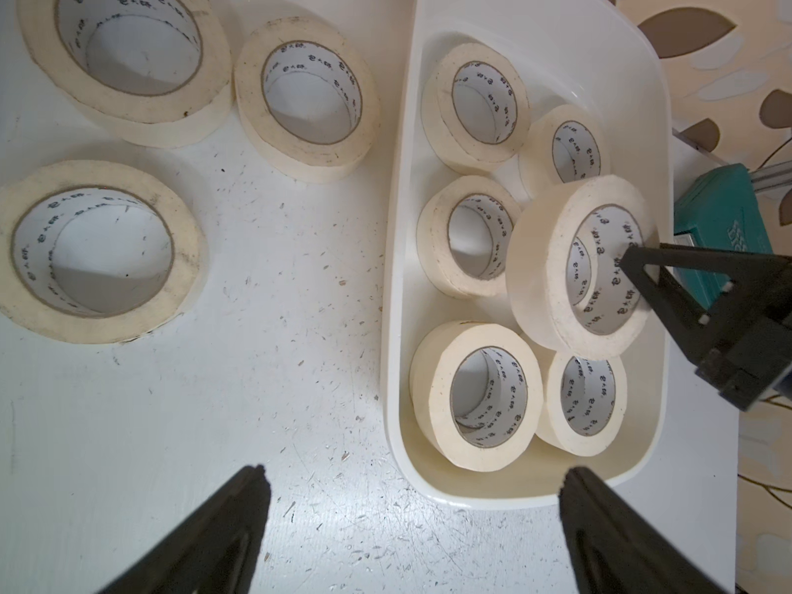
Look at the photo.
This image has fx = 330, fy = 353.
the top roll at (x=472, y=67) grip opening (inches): 4.7
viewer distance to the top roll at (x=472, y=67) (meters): 0.342
